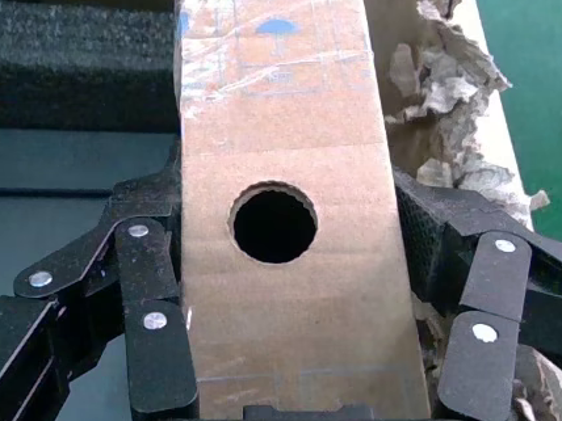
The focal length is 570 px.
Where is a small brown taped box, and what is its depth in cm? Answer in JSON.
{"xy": [301, 325], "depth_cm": 11.7}
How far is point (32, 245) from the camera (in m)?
0.37
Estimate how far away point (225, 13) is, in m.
0.14
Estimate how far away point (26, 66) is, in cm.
30.7
